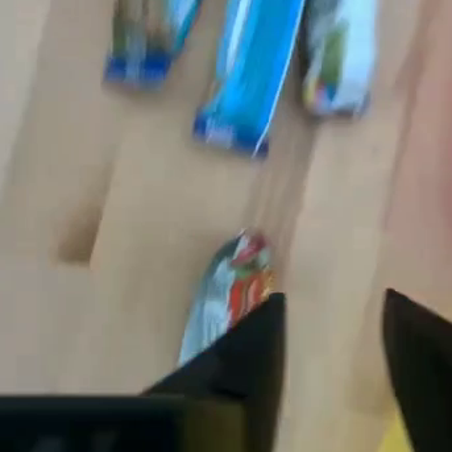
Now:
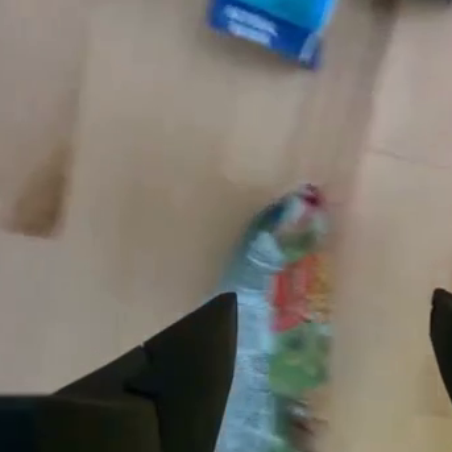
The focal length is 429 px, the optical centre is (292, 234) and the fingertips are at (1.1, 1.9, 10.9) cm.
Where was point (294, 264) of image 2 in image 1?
[245, 282]
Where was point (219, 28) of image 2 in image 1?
[198, 136]
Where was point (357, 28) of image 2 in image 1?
[292, 136]
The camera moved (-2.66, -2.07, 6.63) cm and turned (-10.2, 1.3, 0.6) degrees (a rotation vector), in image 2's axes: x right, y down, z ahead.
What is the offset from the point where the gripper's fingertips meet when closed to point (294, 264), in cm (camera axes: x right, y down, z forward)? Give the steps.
Same point in image 1: (245, 282)
Lens distortion: small
Without the rotation = (245, 282) rotated by (10.2, -1.3, -0.6) degrees = (235, 206)
Shift in x = 235 − 294 = -59 px
Pixels from centre = 235 − 292 = -57 px
Depth = (focal length × move right − pixels from centre × move ahead) / shift = (429 × (-2.66) − (-57) × 6.63) / (-59) = (-1141.14 − (-377.91)) / (-59) = -763.23 / (-59) = 12.9 cm
Right of the camera = (x − centre x) × depth / focal length = (294 − 292) × 12.9 / 429 = 0.1 cm
Down from the camera = (y − centre y) × depth / focal length = (264 − 234) × 12.9 / 429 = 0.9 cm
Offset = (right, down, depth) − fingertips = (0.1, 0.9, 12.9) − (1.1, 1.9, 10.9) = (-1.0, -1.0, 2.0) cm
Between the fingers? no
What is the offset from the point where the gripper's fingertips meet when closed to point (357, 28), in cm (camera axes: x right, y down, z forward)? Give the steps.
Same point in image 1: (292, 136)
Lens distortion: small
Without the rotation = (292, 136) rotated by (10.2, -1.3, -0.6) degrees = (280, 51)
Shift in x = 280 − 357 = -77 px
Pixels from centre = 280 − 292 = -12 px
Depth = (focal length × move right − pixels from centre × move ahead) / shift = (429 × (-2.66) − (-12) × 6.63) / (-77) = (-1141.14 − (-79.56)) / (-77) = -1061.58 / (-77) = 13.8 cm
Right of the camera = (x − centre x) × depth / focal length = (357 − 292) × 13.8 / 429 = 2.1 cm
Down from the camera = (y − centre y) × depth / focal length = (28 − 234) × 13.8 / 429 = -6.6 cm
Offset = (right, down, depth) − fingertips = (2.1, -6.6, 13.8) − (1.1, 1.9, 10.9) = (1.0, -8.5, 2.9) cm
Between the fingers? no
